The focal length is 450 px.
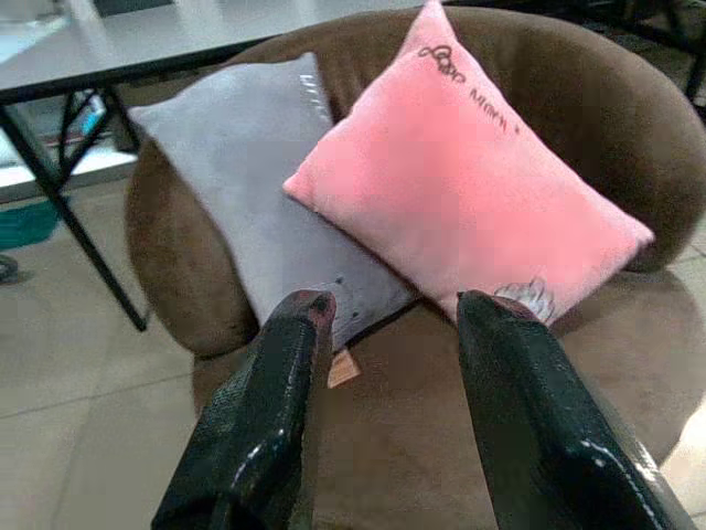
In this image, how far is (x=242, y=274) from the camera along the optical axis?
590 mm

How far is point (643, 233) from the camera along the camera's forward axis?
55.4cm

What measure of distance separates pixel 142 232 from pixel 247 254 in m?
0.157

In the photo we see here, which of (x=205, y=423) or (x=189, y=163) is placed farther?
(x=189, y=163)

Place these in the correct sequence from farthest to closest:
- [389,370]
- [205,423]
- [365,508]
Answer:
[389,370] > [365,508] > [205,423]

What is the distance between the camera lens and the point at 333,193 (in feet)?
1.791

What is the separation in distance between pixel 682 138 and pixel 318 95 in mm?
506

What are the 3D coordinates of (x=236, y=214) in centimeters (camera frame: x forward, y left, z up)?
(57.2, 15.3, 6.2)

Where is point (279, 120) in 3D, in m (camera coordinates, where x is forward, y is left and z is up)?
(0.595, 0.103, 0.189)

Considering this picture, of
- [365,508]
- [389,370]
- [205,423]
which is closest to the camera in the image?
[205,423]

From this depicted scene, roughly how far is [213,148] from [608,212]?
49.7 cm

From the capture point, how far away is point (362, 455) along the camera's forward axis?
1.682ft

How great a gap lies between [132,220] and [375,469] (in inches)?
17.67

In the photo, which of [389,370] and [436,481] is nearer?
[436,481]

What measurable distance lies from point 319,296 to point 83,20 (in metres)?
1.561

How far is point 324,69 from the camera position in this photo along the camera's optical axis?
0.753 meters

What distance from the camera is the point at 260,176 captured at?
22.67 inches

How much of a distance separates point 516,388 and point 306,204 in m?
0.520

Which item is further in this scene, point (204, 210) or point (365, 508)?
point (204, 210)

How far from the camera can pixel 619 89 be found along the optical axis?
65.4 centimetres

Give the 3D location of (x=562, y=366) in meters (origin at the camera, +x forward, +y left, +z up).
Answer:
(0.066, -0.030, -0.015)

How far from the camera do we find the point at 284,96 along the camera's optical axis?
0.605m

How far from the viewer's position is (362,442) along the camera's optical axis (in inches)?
20.64
